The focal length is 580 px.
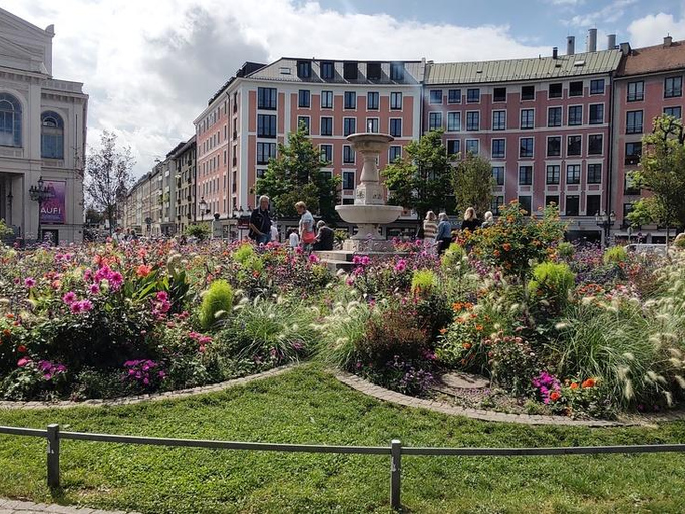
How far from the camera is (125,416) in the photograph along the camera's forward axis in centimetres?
525

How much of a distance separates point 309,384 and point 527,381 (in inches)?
89.8

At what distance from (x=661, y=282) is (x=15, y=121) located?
46.8 meters

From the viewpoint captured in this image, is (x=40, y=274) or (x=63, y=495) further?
(x=40, y=274)

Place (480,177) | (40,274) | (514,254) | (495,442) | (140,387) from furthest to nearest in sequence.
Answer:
(480,177)
(40,274)
(514,254)
(140,387)
(495,442)

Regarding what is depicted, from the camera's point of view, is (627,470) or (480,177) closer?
(627,470)

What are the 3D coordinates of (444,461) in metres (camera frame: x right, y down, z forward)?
(0.79, 1.57, 4.49)

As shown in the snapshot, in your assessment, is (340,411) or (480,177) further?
(480,177)

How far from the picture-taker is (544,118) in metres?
57.1

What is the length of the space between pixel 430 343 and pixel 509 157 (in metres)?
54.7

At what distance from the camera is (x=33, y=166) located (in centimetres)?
4489

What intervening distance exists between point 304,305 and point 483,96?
54293 millimetres

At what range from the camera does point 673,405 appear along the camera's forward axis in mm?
5710

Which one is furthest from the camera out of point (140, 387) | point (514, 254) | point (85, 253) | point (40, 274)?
point (85, 253)

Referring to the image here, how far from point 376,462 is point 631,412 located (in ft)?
9.03

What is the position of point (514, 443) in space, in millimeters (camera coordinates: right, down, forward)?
(1408, 1528, 4801)

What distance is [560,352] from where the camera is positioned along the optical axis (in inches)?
247

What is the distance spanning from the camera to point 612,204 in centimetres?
5442

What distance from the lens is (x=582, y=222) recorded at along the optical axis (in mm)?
55161

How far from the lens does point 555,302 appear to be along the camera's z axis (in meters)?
7.22

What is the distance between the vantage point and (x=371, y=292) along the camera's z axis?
8884 mm

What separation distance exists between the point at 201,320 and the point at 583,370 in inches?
184

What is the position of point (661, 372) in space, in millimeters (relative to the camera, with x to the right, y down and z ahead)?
(3173, 1153, 5842)
